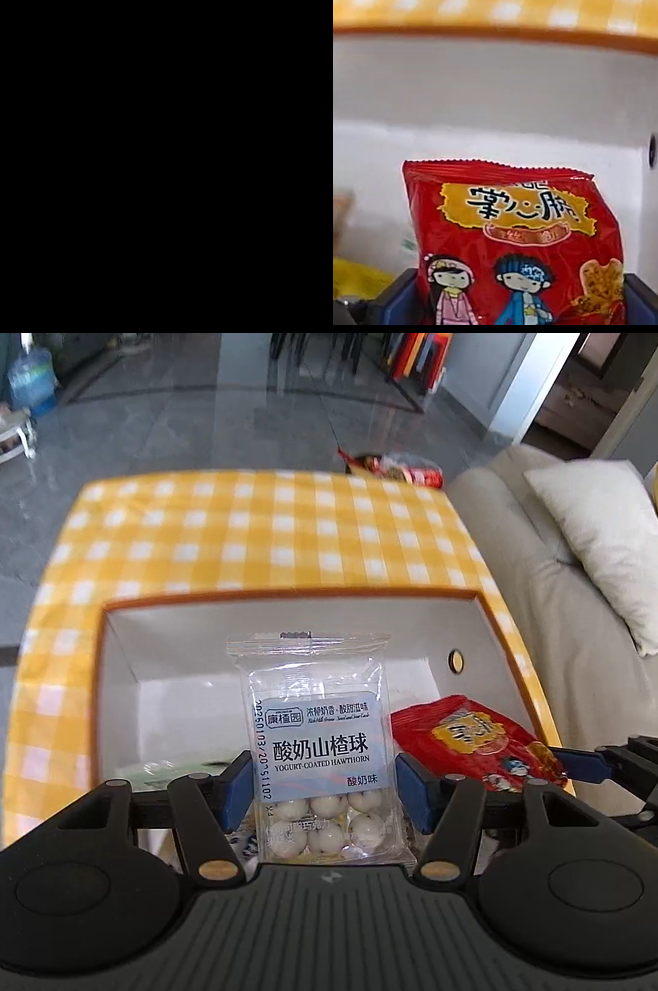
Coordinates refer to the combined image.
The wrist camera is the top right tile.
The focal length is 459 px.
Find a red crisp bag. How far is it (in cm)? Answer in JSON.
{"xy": [512, 251], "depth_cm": 13.9}
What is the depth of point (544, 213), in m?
0.15
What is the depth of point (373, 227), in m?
0.32
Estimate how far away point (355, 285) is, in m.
0.26
